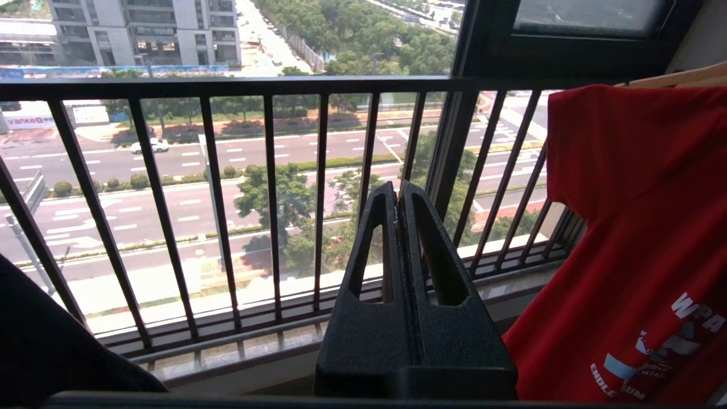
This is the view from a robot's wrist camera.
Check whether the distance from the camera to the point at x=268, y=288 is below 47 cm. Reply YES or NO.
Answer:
NO
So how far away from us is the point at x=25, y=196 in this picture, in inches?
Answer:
30.0 in
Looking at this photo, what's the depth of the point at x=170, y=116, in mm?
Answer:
753 mm
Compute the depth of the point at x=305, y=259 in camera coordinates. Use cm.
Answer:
110.6 cm
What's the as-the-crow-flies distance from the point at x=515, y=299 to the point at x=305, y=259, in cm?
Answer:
82.7 cm
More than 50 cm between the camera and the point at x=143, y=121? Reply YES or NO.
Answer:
YES
